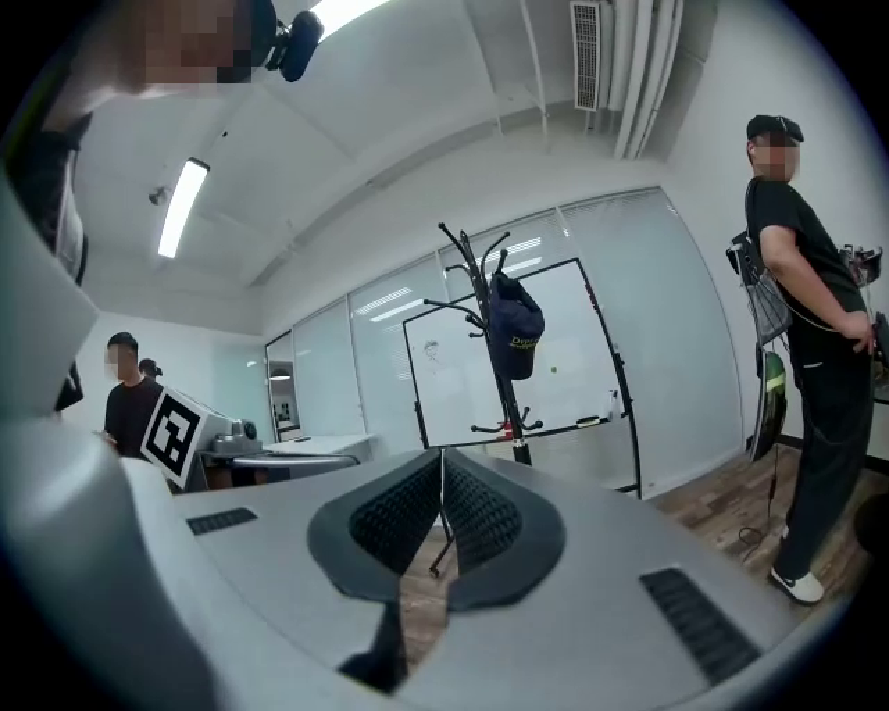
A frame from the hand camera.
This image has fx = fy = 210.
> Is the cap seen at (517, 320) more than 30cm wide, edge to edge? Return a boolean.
false
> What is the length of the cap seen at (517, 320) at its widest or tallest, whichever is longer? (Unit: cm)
25.1cm
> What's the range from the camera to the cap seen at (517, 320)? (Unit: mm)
460mm
